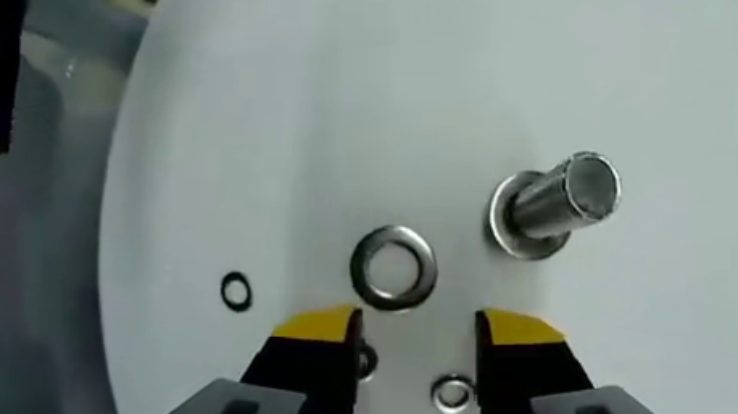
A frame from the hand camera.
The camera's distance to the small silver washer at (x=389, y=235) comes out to 6 inches.
